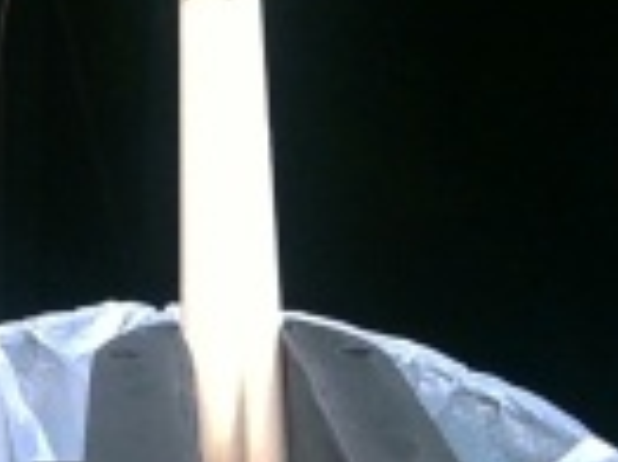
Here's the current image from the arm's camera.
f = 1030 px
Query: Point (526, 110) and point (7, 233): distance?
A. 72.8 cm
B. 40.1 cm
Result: A
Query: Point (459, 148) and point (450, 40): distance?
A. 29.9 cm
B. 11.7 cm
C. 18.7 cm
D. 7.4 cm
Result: B
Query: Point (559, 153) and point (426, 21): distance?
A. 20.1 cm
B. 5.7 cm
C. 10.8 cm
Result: A
